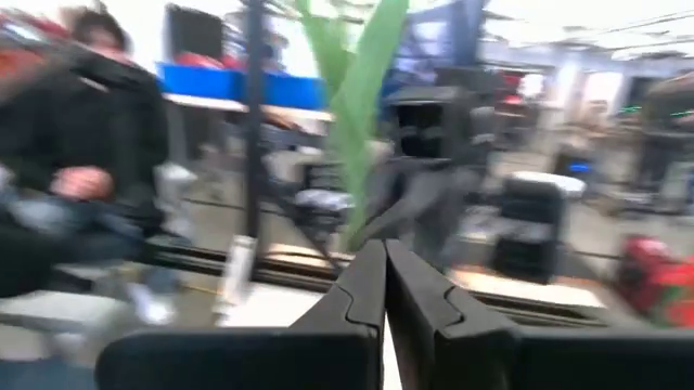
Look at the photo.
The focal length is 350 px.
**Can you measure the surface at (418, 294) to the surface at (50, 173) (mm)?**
1795mm

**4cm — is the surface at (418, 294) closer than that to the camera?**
nope

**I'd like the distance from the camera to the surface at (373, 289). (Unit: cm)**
7.2cm

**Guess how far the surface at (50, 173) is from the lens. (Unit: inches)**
54.4in

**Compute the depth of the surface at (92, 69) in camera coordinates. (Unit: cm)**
132.5cm

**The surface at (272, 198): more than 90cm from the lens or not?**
nope

